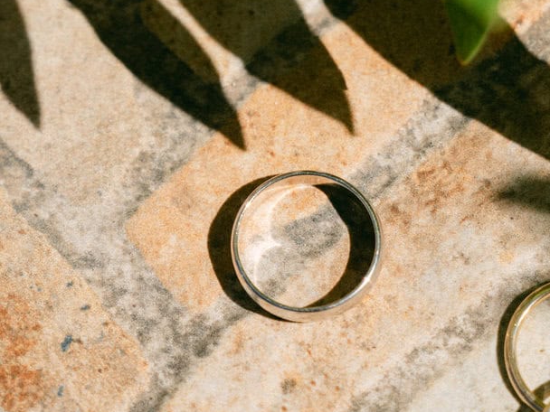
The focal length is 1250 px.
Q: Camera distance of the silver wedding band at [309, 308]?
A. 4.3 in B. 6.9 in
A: B
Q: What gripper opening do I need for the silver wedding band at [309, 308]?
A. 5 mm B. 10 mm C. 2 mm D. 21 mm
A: D
